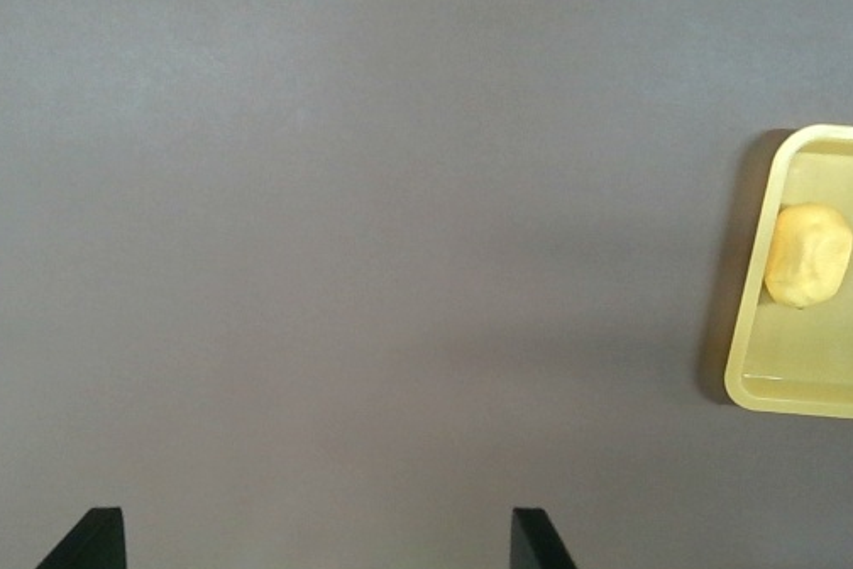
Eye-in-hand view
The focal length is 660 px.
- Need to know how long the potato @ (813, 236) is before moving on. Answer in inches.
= 3.6
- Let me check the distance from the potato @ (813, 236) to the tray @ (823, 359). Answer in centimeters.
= 13.7
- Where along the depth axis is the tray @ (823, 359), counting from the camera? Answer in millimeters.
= 621
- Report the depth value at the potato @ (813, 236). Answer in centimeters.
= 56.2
